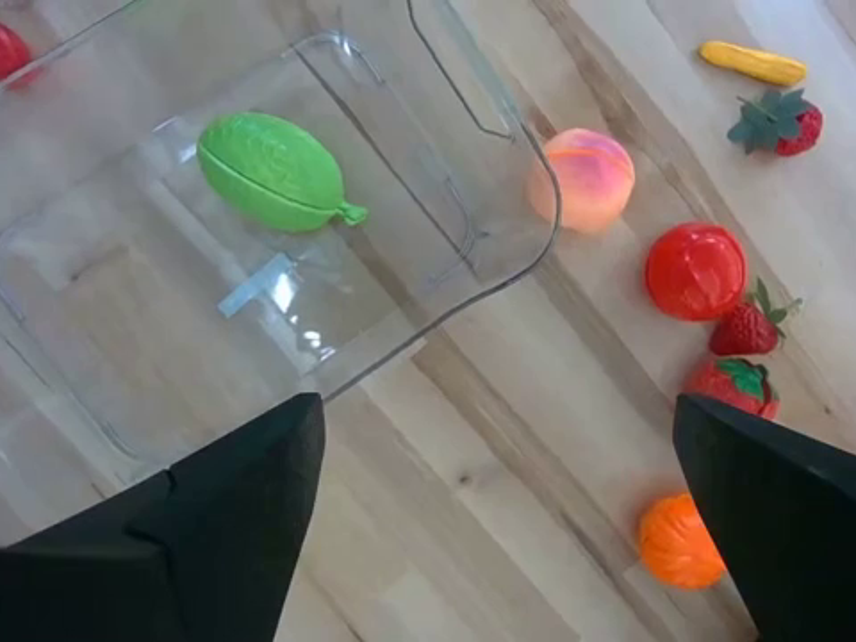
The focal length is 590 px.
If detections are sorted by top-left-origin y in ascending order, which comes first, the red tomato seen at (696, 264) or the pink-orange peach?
the pink-orange peach
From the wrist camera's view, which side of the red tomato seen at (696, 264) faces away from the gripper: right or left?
right
